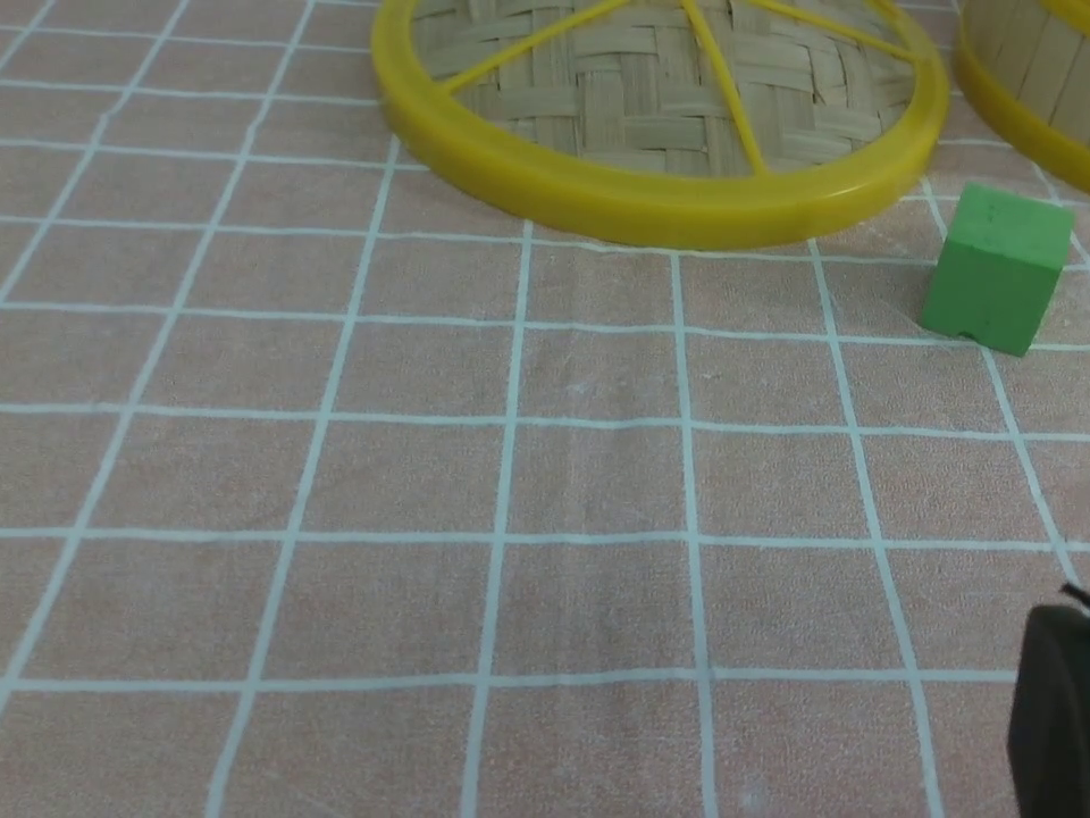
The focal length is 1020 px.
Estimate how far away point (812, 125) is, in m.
0.36
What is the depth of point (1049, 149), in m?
0.40
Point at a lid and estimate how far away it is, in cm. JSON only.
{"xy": [651, 193], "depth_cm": 33.2}
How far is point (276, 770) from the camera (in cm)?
20.5
